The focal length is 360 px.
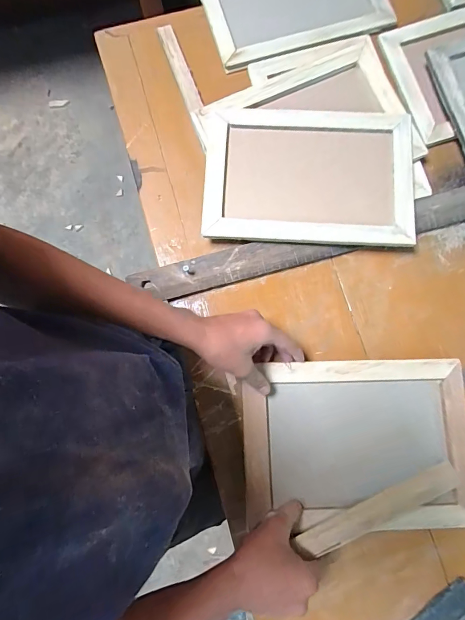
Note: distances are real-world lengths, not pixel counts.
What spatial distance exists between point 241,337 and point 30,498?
0.887 ft

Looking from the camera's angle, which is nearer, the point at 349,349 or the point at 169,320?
the point at 169,320

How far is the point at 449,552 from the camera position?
459 mm

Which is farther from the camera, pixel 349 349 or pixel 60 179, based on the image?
pixel 60 179

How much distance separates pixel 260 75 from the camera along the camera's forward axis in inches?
22.86

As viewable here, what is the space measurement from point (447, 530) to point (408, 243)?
1.242 feet

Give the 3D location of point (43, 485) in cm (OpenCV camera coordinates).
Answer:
(-9.1, 8.5, 17.2)

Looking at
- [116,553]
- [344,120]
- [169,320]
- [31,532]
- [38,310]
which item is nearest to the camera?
[31,532]

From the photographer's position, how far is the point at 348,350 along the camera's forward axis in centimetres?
50.6

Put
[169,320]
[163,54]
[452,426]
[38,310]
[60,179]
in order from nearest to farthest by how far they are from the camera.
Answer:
1. [38,310]
2. [169,320]
3. [452,426]
4. [163,54]
5. [60,179]

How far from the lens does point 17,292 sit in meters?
0.300

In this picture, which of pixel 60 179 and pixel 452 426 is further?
pixel 60 179

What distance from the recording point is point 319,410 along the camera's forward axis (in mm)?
480

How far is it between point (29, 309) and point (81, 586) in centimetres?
20.3

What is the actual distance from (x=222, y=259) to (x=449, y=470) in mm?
384

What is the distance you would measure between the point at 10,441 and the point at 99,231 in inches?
52.20

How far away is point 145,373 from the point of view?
1.007 feet

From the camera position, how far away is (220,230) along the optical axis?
1.647ft

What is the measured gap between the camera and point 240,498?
0.458 meters

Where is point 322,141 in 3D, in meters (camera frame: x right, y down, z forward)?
(0.134, -0.252, 0.534)

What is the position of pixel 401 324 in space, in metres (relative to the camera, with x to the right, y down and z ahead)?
(0.244, 0.022, 0.514)

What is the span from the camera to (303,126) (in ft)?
1.739

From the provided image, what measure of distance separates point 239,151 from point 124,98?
0.756 feet
